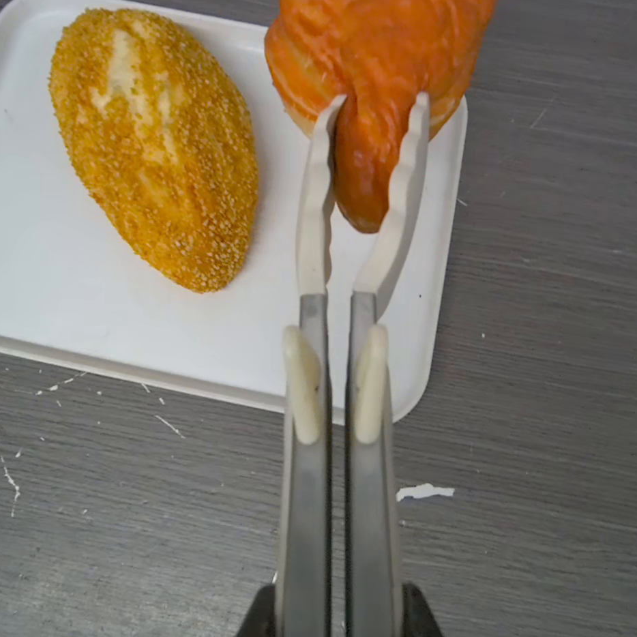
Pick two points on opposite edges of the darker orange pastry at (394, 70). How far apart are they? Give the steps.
Physical size ≈ 7.1 cm
Endpoints: (270, 28), (462, 93)
Apparent size = √((462 - 270)² + (93 - 28)²) = 203 px
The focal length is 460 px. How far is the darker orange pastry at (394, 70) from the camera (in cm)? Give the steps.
Distance = focal length × physical size / apparent size = 460 × 7.1 / 203 = 16.1 cm
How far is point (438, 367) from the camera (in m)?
0.269
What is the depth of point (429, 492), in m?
0.256
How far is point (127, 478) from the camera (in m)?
0.257
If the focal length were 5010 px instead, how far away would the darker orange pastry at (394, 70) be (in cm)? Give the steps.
Distance = focal length × physical size / apparent size = 5010 × 7.1 / 203 = 175.2 cm
